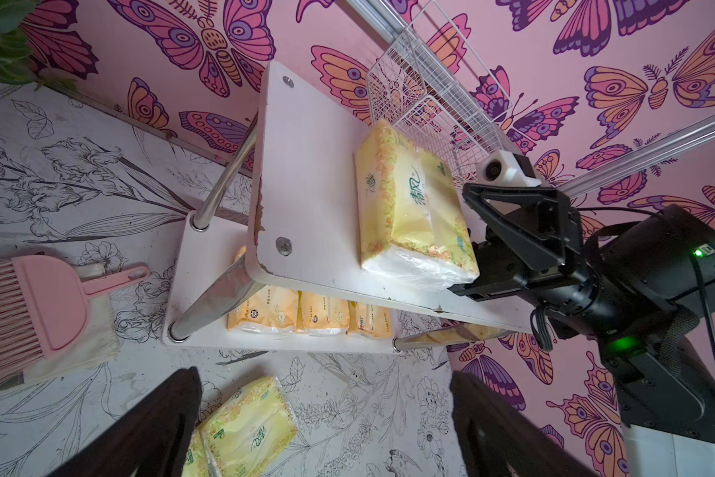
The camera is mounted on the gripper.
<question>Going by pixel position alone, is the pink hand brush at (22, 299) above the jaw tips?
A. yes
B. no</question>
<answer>A</answer>
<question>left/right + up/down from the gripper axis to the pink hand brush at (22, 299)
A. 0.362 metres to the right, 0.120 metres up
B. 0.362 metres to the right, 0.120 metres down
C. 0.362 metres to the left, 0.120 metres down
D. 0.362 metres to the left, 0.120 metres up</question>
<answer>C</answer>
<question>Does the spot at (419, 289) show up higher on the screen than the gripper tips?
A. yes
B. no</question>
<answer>A</answer>
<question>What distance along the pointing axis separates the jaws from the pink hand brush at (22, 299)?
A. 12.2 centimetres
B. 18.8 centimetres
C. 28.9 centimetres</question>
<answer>B</answer>
